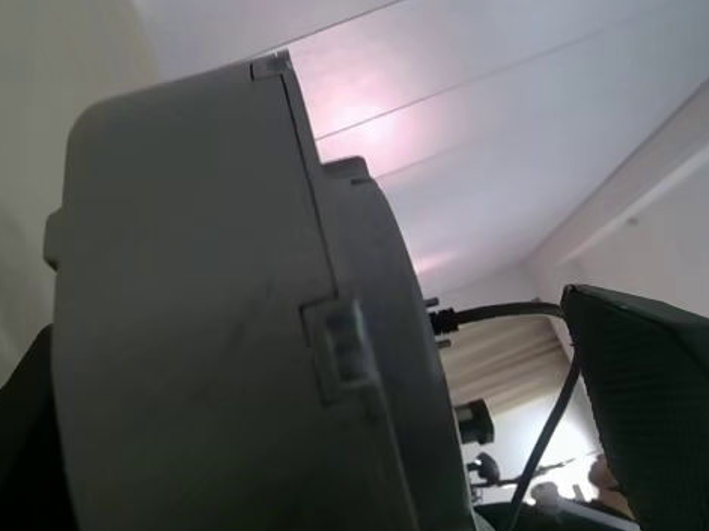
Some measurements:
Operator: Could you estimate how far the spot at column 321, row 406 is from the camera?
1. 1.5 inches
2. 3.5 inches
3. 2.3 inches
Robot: 3
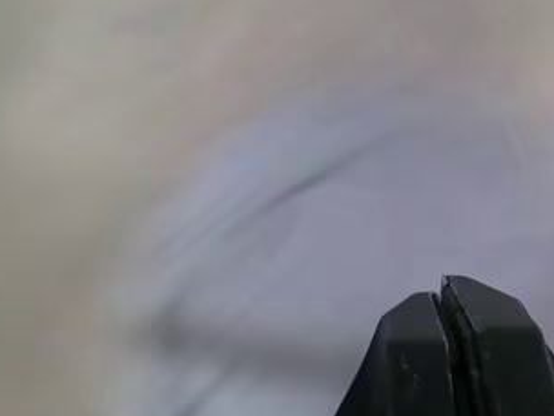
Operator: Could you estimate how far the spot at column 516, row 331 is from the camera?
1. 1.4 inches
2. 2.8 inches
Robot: 2
